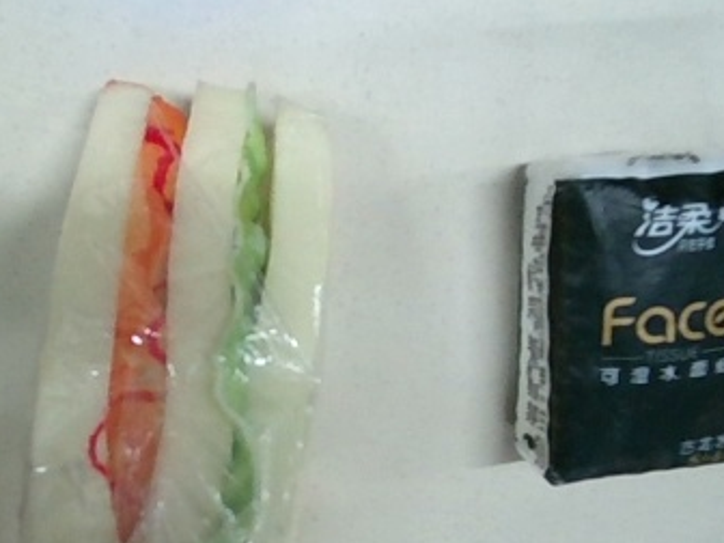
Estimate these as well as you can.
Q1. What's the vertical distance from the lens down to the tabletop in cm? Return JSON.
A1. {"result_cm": 19.5}

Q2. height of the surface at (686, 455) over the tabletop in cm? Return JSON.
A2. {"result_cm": 2.7}

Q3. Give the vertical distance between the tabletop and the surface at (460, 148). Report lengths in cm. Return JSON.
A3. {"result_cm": 0.0}

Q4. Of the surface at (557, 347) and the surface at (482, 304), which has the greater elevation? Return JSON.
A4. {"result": "surface at (557, 347)"}

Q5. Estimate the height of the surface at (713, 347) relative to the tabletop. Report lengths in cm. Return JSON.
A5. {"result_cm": 2.7}

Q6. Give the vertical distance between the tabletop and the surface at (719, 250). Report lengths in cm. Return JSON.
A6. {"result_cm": 2.6}

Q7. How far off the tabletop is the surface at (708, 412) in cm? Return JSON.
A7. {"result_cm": 2.7}

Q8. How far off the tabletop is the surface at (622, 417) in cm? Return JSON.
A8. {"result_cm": 2.7}

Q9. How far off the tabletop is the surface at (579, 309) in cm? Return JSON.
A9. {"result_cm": 2.4}

